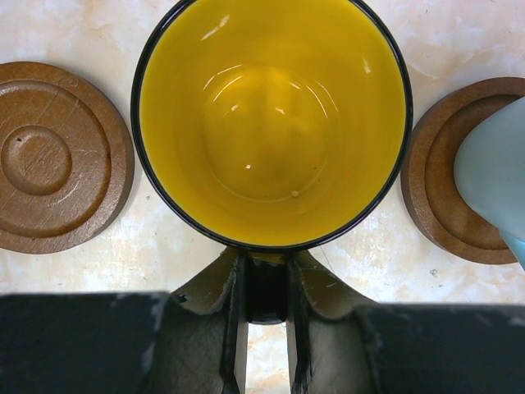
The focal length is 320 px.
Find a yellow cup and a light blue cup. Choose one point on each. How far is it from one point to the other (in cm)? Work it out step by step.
Yellow cup: pixel (271, 123), depth ≈ 15.2 cm
Light blue cup: pixel (496, 176), depth ≈ 14.5 cm
Difference in the image plane ≈ 10.6 cm
Depth difference = 15.2 - 14.5 = 0.7 cm
Distance = √(difference in the image plane² + depth difference²) = √(10.6² + 0.7²) = 10.6 cm
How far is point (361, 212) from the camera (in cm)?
10.3
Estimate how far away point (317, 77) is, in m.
0.135
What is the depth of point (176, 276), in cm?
20.0
